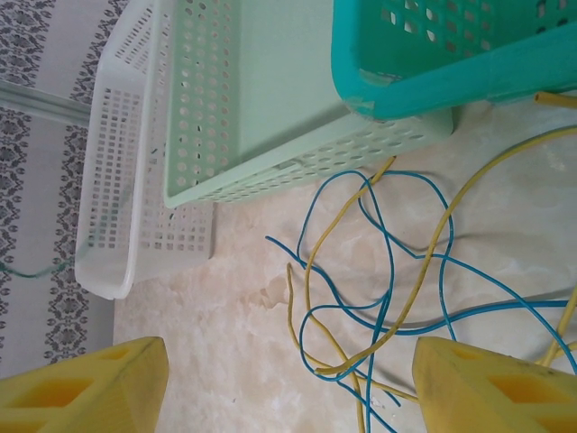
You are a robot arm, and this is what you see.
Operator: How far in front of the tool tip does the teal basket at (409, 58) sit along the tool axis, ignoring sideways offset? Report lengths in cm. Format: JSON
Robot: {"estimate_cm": 10.3}
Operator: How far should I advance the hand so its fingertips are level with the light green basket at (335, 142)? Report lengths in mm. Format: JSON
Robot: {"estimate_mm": 110}
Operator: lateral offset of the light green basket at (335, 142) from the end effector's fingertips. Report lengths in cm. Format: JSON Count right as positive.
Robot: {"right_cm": 2.4}
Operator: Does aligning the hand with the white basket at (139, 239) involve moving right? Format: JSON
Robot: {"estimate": false}
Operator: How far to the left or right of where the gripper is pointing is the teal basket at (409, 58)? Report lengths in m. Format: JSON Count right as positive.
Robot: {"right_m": 0.054}
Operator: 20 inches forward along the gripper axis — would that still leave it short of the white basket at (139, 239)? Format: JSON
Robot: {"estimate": false}
